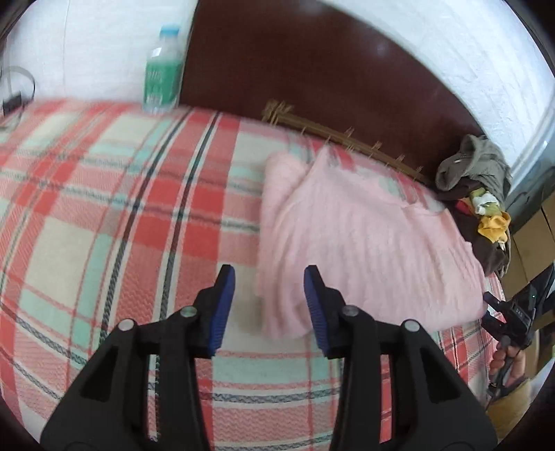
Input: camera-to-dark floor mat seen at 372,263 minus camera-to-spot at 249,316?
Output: no dark floor mat in this image
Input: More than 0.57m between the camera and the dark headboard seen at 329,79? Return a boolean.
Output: false
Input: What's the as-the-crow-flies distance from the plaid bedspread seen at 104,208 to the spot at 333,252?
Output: about 0.24m
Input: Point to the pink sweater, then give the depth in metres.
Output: 364,243, 0.22m
